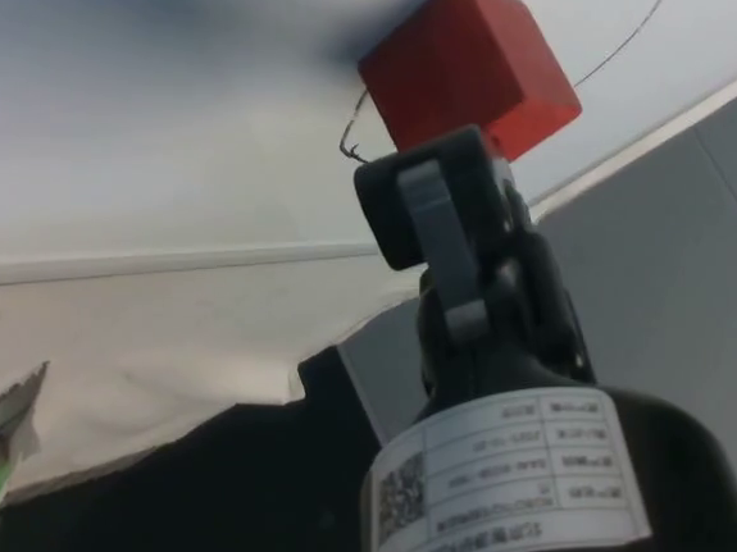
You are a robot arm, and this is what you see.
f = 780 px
Operator: what's the real distance the point at (295, 141) to the point at (189, 455)
[centimeters] Round it. Return JSON.
Robot: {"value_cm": 95}
Operator: Is the point at (189, 455) more remote from the camera than the point at (304, 337)? Return JSON.
Robot: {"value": true}
Operator: What's the camera depth reading for the point at (9, 85) (centimeters)? Round it. Return JSON.
Robot: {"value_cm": 22}
Operator: Is the point at (85, 201) less than 60 cm away from where the picture was taken? Return JSON.
Robot: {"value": true}
Operator: Which is the far one, the point at (295, 141) or the point at (720, 201)? Return JSON.
Robot: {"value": "point at (720, 201)"}
Operator: So how far away from us is the point at (259, 55) in this picture (centimeters)? Round it. Return JSON.
Robot: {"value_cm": 26}
Operator: distance from the point at (259, 55) to the point at (720, 201) (centimeters)? Round it. Return JSON.
Robot: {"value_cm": 117}
